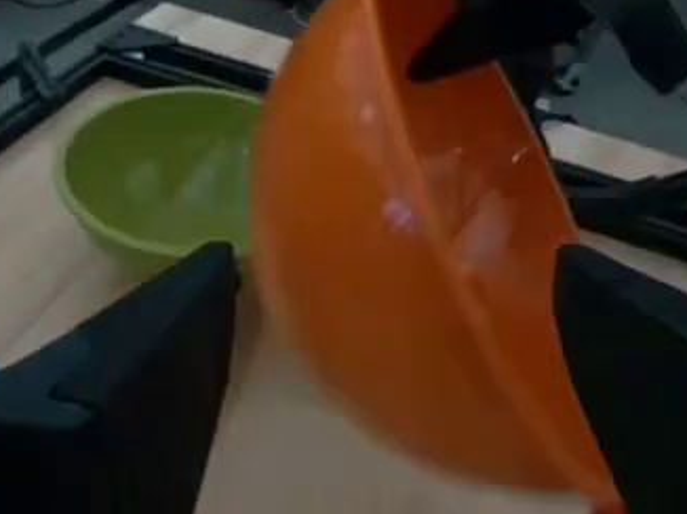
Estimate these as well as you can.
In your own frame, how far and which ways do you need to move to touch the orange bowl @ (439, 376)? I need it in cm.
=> 1.3 to the right, then 5.4 down, then 4.8 forward
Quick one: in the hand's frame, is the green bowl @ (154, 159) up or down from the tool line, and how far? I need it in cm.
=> 12.1 down
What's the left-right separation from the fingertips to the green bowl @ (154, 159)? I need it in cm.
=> 16.1 to the left
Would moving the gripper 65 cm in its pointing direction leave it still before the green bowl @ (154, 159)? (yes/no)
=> no
